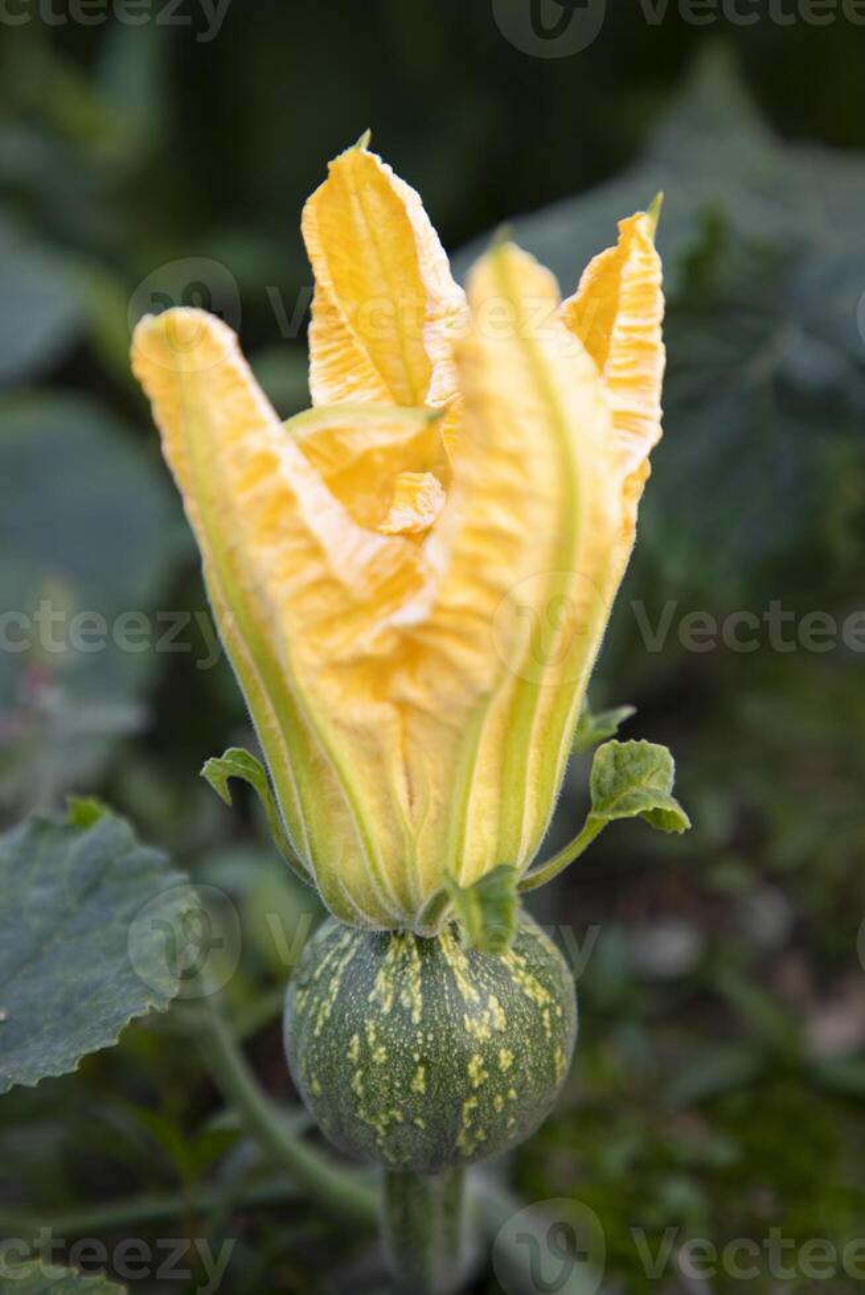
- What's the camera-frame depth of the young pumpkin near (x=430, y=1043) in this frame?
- Looks like 350 mm.
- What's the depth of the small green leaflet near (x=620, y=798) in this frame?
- Looks like 344 mm.
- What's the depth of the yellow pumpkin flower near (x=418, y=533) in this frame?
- Looks like 351 mm.
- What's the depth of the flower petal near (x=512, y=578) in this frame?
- Looks like 314 mm.
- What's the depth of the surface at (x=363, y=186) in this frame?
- Looks like 356 mm.
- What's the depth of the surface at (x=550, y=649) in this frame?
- Looks like 327 mm.
